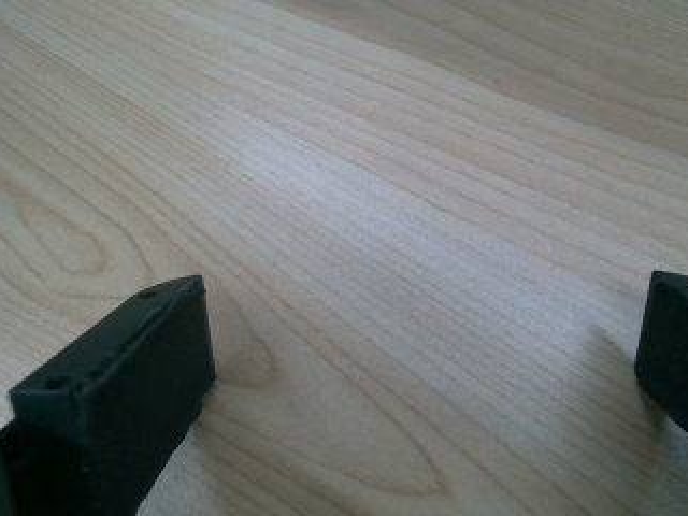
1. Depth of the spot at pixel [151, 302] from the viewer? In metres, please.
0.078 metres.
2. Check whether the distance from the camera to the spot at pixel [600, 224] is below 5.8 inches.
yes
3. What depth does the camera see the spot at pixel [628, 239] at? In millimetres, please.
About 108 millimetres.
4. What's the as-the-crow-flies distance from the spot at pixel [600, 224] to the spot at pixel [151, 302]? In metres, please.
~0.101 metres
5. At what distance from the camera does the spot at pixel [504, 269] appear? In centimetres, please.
Approximately 10.7 centimetres.
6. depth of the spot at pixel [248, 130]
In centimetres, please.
That's 13.3 centimetres.
